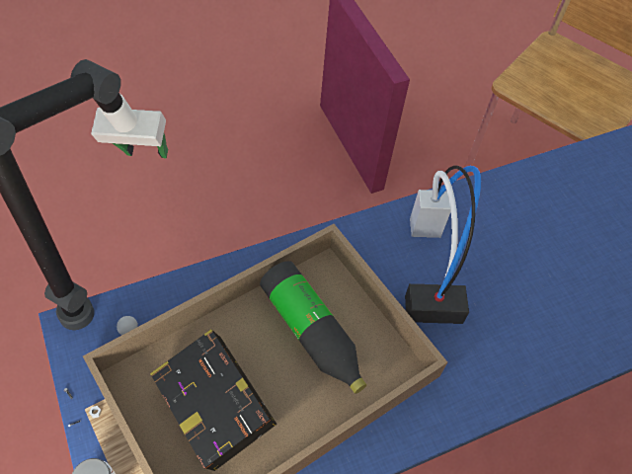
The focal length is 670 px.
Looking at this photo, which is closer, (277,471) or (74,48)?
(277,471)

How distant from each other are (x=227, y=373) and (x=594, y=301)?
85.4 cm

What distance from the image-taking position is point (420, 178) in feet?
8.597

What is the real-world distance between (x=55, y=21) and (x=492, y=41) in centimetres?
199.4

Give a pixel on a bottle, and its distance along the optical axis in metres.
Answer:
(313,324), 1.354 metres

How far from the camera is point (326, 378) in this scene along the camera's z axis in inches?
54.39

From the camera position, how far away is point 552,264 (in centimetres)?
157.8

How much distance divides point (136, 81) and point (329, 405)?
1.944 metres

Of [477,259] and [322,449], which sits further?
[477,259]

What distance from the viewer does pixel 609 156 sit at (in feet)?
5.848

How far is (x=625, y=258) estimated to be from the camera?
1.601 m

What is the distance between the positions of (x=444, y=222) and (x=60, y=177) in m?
1.602

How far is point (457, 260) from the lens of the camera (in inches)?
52.98

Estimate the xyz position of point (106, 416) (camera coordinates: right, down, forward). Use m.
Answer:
(-0.413, 0.352, 1.312)

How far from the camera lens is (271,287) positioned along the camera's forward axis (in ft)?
4.640

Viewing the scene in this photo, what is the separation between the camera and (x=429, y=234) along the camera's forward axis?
1.588m

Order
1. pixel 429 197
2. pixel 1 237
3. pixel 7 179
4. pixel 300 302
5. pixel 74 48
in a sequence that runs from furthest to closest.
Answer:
pixel 74 48 > pixel 1 237 > pixel 429 197 > pixel 300 302 > pixel 7 179

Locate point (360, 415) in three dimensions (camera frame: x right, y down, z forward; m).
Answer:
(0.085, 0.339, 1.269)
